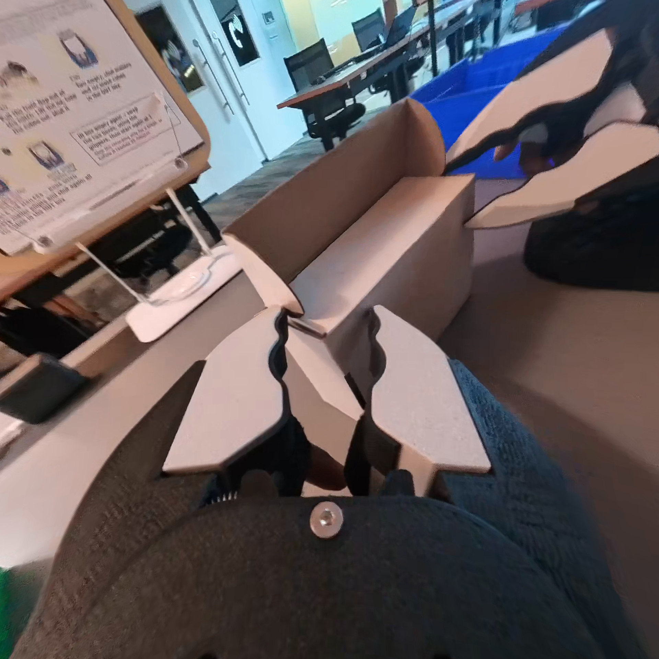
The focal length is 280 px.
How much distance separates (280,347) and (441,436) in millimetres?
59

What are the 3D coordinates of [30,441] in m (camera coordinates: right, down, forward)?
(-0.376, 0.141, 0.348)

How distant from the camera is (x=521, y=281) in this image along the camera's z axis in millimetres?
239

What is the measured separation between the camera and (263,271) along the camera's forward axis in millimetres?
130

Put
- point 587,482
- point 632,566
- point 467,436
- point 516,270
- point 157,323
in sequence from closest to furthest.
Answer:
point 467,436 < point 632,566 < point 587,482 < point 516,270 < point 157,323

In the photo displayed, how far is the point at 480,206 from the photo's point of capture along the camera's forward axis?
33.8 cm

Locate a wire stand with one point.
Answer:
(189,223)

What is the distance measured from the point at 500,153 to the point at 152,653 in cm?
28.5

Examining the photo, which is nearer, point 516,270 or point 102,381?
point 516,270

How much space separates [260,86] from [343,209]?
18.576 feet

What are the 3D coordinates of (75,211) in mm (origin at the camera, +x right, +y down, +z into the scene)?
(-318, -148, 346)

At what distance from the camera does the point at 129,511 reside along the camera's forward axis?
0.05 metres

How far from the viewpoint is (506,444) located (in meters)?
0.07

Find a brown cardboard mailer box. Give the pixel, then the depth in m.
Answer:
(385, 255), 0.153 m

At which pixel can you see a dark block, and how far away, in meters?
(39, 388), 0.358 meters

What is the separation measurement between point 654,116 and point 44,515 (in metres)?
0.53

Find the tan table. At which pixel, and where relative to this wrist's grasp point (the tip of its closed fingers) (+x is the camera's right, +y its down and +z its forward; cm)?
(556, 357), offset (15.3, 2.8, 4.2)

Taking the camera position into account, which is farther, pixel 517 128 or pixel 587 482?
pixel 517 128

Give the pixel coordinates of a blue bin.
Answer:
(473, 89)

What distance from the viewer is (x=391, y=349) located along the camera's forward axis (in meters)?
0.10

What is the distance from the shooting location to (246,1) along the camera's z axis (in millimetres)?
3883

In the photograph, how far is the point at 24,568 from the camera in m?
0.23
